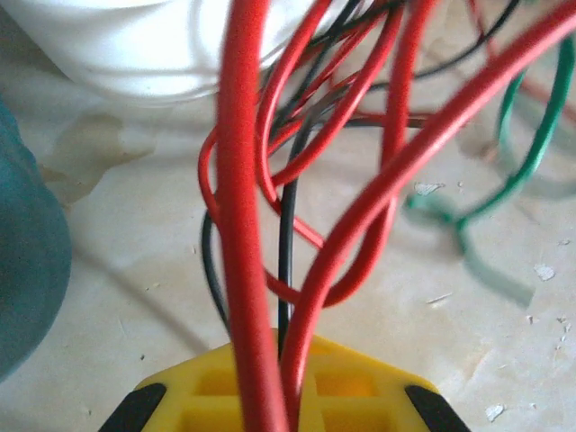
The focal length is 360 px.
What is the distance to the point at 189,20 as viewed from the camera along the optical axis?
0.08 metres

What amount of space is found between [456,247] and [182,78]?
113 mm

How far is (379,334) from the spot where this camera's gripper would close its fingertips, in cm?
4.3

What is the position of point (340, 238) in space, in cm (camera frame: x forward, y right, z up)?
(5.4, 0.9, -0.3)

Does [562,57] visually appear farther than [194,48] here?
Yes

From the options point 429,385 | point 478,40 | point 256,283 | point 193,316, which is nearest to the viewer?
point 256,283

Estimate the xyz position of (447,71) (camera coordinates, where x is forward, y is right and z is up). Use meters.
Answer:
(0.153, 0.072, 0.064)

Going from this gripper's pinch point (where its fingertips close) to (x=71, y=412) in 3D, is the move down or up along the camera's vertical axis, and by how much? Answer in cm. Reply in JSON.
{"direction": "down", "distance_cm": 2.4}

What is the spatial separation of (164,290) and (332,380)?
0.222ft

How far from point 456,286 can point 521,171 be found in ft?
0.19

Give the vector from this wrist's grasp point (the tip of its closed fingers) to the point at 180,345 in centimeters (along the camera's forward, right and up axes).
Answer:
(2.0, -3.3, -0.6)

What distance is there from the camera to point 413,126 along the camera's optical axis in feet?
0.47

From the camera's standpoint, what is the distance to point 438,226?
5.26 inches

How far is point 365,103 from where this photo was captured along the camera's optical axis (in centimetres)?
14.4

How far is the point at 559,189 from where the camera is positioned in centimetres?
14.3

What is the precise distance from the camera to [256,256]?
0.04m

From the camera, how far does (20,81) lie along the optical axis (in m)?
0.13

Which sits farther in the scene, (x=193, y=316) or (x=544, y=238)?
(x=544, y=238)

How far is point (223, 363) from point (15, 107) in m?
0.12

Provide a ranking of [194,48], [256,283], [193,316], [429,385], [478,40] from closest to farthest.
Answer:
[256,283] < [429,385] < [194,48] < [193,316] < [478,40]

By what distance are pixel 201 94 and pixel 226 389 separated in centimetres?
9.7

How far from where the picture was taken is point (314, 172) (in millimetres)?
134

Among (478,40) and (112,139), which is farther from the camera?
(478,40)

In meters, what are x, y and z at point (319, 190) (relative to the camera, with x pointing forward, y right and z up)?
(0.132, 0.014, 0.011)

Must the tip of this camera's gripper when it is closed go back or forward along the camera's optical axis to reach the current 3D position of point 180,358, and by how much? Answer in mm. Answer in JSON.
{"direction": "forward", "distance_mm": 19}

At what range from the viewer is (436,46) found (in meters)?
0.16

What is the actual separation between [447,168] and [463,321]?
59 millimetres
